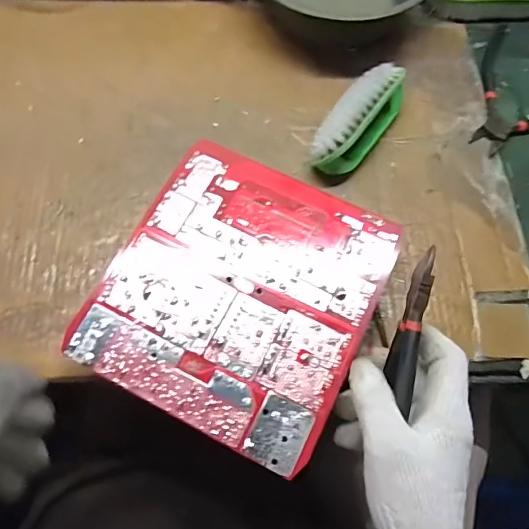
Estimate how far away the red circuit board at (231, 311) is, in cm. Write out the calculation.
Edge pixels: (296, 179), (175, 418)
Real span parallel to the image plane ≈ 19.7 cm
Span in the image = √((296 − 175)² + (418 − 179)²) = 268 px
Focal length ≈ 450 px
Distance = focal length × real span / span in the image = 450 × 19.7 / 268 = 33.1 cm
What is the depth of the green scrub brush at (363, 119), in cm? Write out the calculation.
Edge pixels: (401, 67), (320, 172)
Real span parallel to the image plane ≈ 12.2 cm
Span in the image = √((401 − 320)² + (172 − 67)²) = 133 px
Distance = focal length × real span / span in the image = 450 × 12.2 / 133 = 41.3 cm
